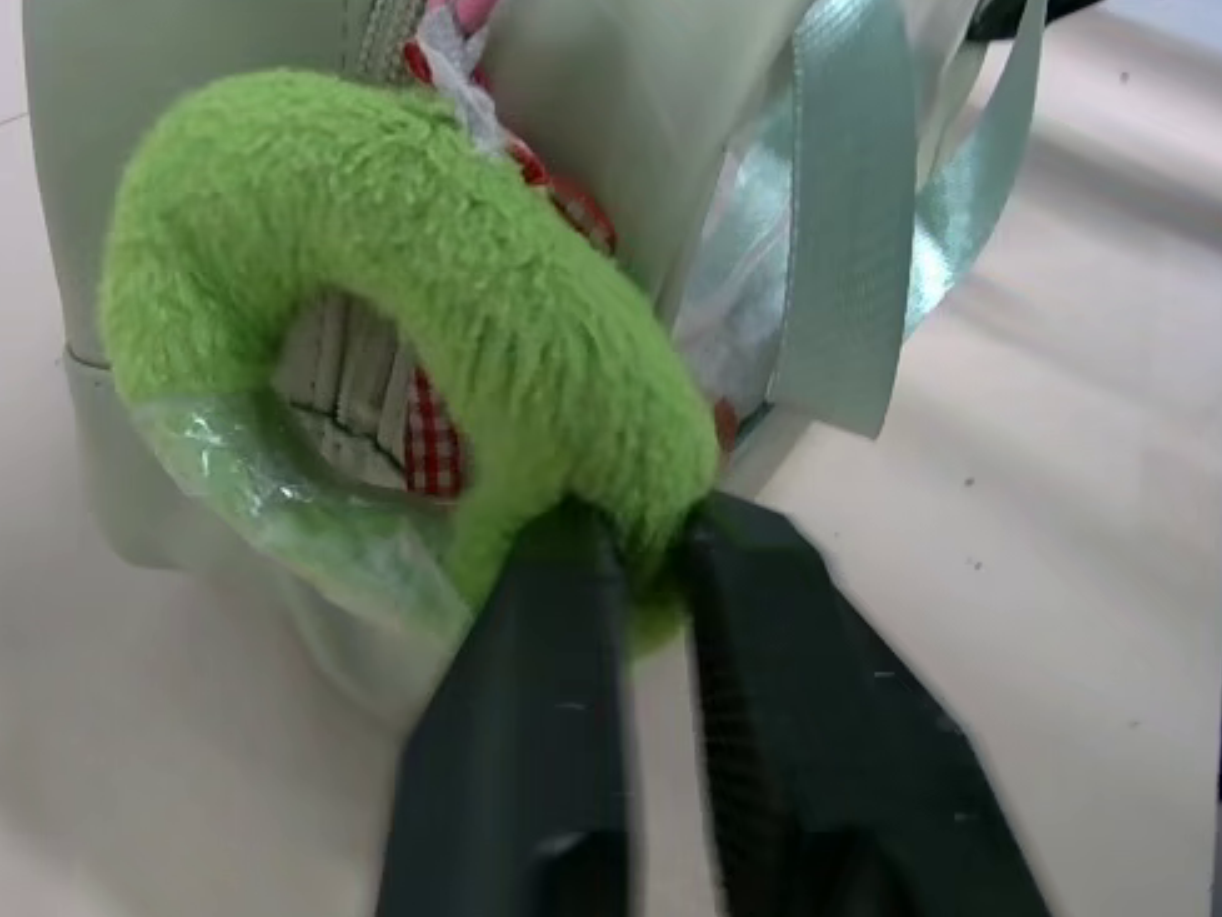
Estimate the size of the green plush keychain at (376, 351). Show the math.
Real span ~ 6.8 cm
Edge pixels: (146, 140), (661, 613)
Span in the image = sqrt((661 - 146)**2 + (613 - 140)**2) = 699 px
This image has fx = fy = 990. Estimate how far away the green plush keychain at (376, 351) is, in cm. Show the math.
Depth = focal length * real span / span in the image = 990 * 6.8 / 699 = 9.6 cm
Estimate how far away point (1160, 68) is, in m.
0.533
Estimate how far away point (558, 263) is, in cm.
8.6
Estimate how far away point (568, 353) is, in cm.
8.6
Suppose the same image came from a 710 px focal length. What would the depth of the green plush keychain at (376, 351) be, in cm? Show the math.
Depth = focal length * real span / span in the image = 710 * 6.8 / 699 = 6.9 cm
